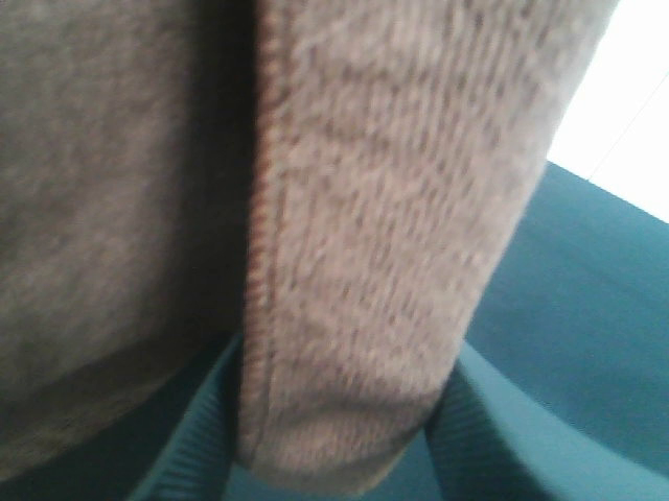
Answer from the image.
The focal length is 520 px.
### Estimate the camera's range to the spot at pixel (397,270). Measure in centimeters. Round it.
9 cm or so.

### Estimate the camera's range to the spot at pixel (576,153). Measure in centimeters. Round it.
86 cm or so.

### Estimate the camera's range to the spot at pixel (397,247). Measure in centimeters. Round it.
9 cm or so.

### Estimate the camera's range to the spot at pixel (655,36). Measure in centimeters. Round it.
73 cm or so.

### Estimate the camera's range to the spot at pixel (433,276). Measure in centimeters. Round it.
9 cm or so.

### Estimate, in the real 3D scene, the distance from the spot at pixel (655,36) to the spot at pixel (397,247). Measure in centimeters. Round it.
roughly 81 cm

